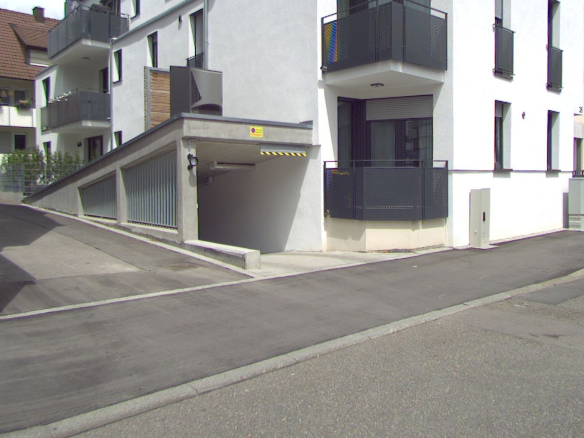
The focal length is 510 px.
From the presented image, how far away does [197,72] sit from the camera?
1087 centimetres

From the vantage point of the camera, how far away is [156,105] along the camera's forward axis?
40.7 feet

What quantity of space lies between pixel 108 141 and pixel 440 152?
44.5ft

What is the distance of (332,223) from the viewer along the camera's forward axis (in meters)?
10.9

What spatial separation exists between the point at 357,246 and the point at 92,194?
7.10 metres

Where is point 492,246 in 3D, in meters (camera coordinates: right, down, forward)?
(4.12, 0.52, 10.67)

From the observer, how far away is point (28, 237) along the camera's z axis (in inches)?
377

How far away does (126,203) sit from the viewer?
1133 centimetres

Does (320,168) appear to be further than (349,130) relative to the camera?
No

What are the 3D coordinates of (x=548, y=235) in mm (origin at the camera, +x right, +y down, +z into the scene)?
(6222, 373, 12622)

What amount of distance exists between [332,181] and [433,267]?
3221 millimetres

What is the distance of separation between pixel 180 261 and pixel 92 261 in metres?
1.34

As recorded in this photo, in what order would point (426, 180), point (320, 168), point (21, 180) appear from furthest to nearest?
point (21, 180) → point (320, 168) → point (426, 180)

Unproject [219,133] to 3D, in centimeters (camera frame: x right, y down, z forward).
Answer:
(-135, -155, 936)

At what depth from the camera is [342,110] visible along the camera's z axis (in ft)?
38.4

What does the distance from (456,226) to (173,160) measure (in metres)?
5.92

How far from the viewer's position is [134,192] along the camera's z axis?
1107 centimetres

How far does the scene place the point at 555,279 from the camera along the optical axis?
792 centimetres

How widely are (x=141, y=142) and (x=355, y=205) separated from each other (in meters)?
4.55

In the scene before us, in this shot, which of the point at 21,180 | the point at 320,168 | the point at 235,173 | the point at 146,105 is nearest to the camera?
the point at 320,168

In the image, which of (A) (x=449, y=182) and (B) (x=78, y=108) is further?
(B) (x=78, y=108)

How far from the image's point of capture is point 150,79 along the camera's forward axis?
40.2 feet
